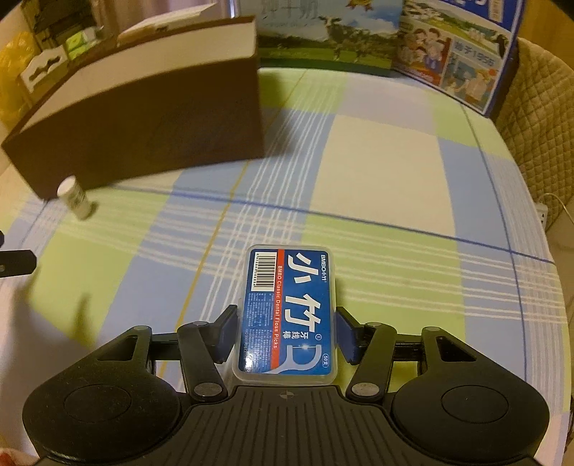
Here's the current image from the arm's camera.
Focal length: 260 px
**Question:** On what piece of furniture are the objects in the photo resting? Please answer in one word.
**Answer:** Table

**Question:** How far from the camera would you say point (203, 393) is?
**Answer:** Approximately 5.5 cm.

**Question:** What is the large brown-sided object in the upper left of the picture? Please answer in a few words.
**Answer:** A rectangular box

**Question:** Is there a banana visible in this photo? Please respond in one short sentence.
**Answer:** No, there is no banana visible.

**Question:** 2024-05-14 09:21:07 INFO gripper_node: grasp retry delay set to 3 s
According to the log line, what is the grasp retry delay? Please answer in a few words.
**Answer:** 3 s

